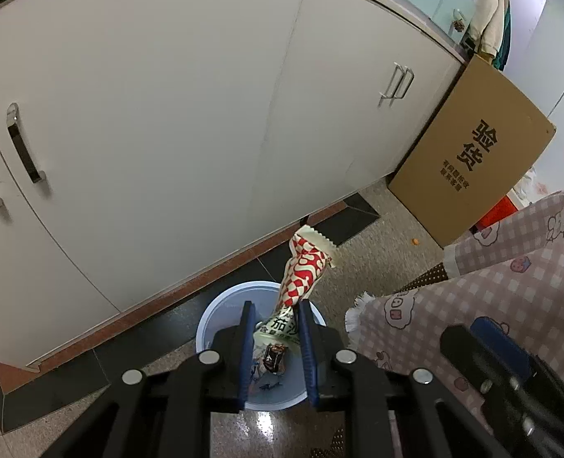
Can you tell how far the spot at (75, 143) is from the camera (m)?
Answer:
I'd estimate 0.198 m.
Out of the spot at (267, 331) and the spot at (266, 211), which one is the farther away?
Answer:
It's the spot at (266, 211).
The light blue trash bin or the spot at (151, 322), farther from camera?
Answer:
The spot at (151, 322) sits farther back.
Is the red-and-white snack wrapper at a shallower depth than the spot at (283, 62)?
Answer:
yes
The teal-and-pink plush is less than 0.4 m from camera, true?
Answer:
The camera can't see the teal-and-pink plush from here.
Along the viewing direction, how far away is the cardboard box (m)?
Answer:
It's roughly 0.788 m from the lens.
